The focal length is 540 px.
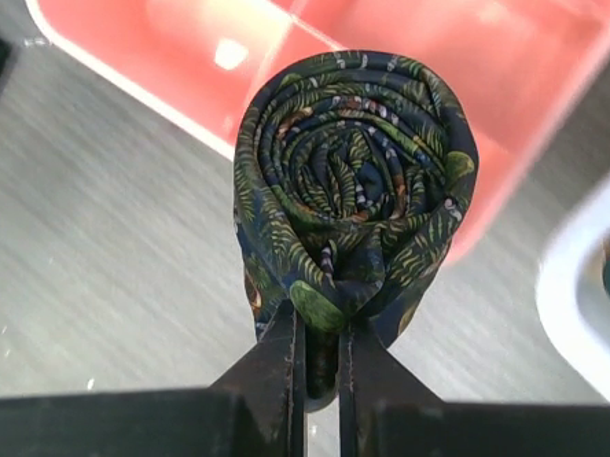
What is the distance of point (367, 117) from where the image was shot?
0.152 m

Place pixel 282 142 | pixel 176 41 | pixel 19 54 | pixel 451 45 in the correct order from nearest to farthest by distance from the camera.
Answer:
pixel 282 142 < pixel 451 45 < pixel 176 41 < pixel 19 54

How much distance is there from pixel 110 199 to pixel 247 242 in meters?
0.252

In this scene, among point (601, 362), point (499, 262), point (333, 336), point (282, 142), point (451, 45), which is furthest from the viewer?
point (499, 262)

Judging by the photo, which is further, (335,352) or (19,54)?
(19,54)

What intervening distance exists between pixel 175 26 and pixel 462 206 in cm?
24.6

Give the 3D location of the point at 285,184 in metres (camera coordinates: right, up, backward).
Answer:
(-0.005, 0.012, -0.144)

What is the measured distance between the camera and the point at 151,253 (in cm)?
36.7

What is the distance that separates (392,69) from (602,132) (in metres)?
0.171

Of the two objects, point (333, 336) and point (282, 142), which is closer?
point (333, 336)

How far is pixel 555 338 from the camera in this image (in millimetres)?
197

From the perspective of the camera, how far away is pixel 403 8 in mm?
280

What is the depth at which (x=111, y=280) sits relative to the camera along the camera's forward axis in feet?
1.248

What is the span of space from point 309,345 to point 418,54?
0.674 feet

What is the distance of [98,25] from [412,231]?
0.219m

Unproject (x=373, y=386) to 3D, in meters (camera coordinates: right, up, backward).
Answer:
(0.011, -0.025, -0.084)

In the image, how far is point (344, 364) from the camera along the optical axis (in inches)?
3.85

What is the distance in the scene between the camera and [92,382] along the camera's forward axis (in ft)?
1.328

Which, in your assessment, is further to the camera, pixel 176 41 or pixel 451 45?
pixel 176 41

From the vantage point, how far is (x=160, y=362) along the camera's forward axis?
1.256 feet

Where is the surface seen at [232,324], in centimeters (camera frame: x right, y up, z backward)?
(-4.8, -6.4, -35.9)

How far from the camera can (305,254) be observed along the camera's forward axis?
126 millimetres

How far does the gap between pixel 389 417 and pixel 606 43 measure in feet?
0.642
